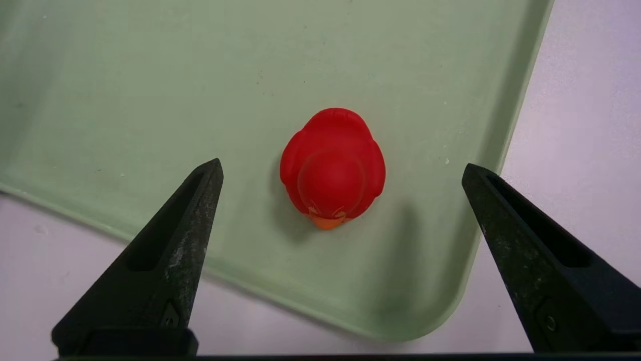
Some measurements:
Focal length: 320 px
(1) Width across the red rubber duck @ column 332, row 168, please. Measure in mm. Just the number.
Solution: 45
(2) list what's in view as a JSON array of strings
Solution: ["red rubber duck", "green tray", "black gripper fingers", "pale table surface"]
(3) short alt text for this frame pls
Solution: Top-down view between two black gripper fingers
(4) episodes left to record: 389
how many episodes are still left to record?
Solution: 389 episodes
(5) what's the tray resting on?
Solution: It's on a pale, lilac-tinted flat surface.
